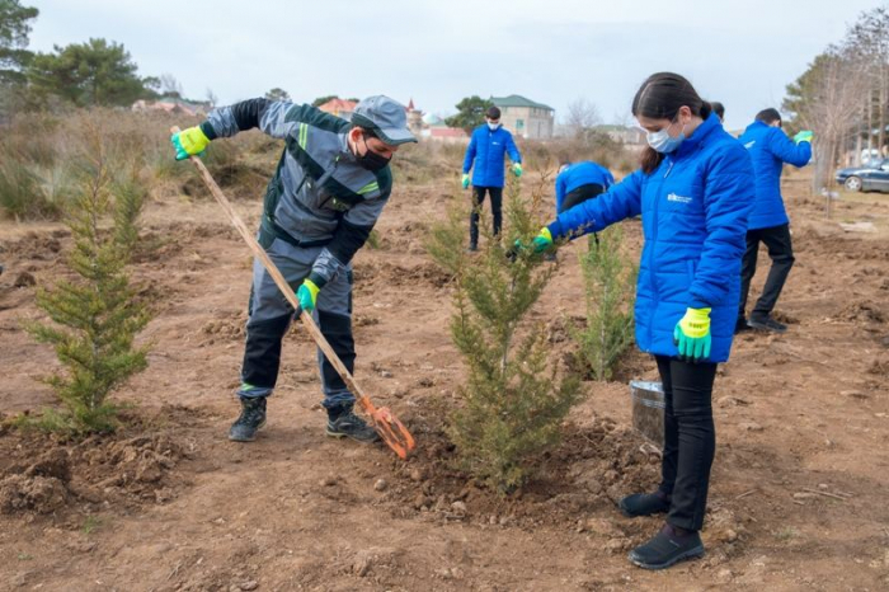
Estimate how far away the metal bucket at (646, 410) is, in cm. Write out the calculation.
Edges: (646, 380), (651, 444)
Actual size ≈ 35.1 cm
Size in the image = sqrt((651 - 646)^2 + (444 - 380)^2) = 64 px
Focal length ≈ 790 px
Depth = focal length * actual size / size in the image = 790 * 35.1 / 64 = 433.3 cm
